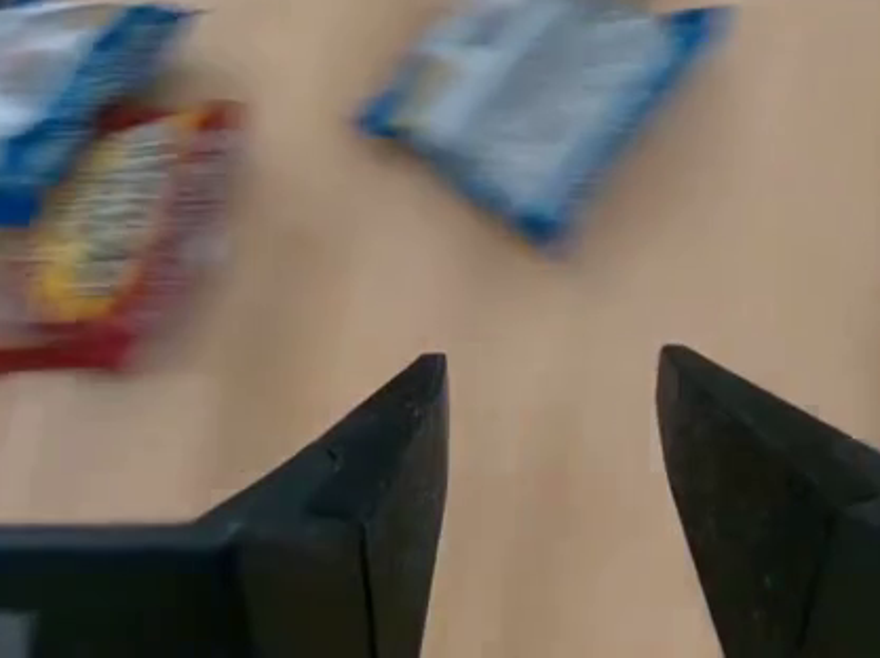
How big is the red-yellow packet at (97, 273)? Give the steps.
Actual size ≈ 14.6 cm
Opposite edges: (33, 367), (217, 102)
Size in the image = sqrt((217 - 33)^2 + (367 - 102)^2) = 323 px
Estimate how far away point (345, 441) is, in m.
0.075
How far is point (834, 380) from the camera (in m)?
0.292
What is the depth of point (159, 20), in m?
0.303
